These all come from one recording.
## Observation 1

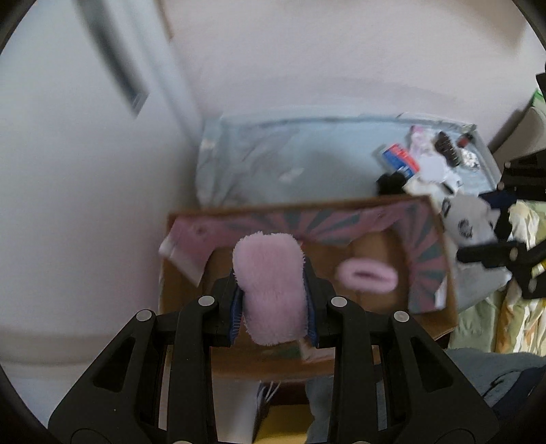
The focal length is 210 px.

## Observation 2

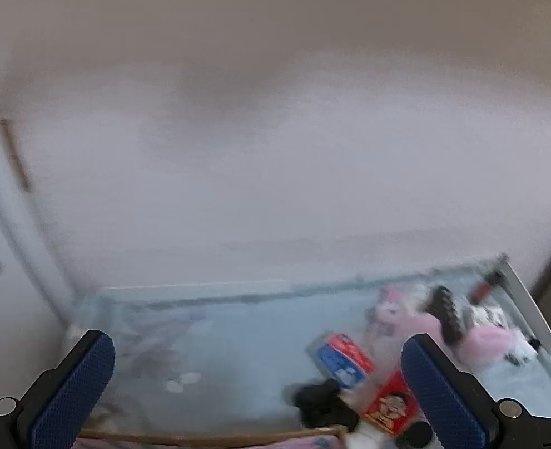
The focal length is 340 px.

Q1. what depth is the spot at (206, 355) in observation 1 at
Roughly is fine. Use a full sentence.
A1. The spot at (206, 355) in observation 1 lies at roughly 57 millimetres from the camera.

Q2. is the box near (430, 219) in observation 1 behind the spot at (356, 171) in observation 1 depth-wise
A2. no

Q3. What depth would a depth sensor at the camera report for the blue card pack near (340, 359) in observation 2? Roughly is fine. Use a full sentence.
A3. The camera sees the blue card pack near (340, 359) in observation 2 at a depth of 397 millimetres.

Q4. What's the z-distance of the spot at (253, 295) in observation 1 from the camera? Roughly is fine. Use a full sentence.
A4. The spot at (253, 295) in observation 1 has a depth from the camera of 94 millimetres.

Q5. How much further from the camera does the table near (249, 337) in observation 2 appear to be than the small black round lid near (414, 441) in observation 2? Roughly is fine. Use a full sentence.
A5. The depth of the table near (249, 337) in observation 2 minus the depth of the small black round lid near (414, 441) in observation 2 comes out to 144 millimetres.

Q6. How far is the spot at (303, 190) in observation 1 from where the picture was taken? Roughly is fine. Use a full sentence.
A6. The distance from the camera to the spot at (303, 190) in observation 1 is 335 millimetres.

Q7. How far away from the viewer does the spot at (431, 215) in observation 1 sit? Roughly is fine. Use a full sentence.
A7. Relative to the camera, the spot at (431, 215) in observation 1 sits at a depth of 202 millimetres.

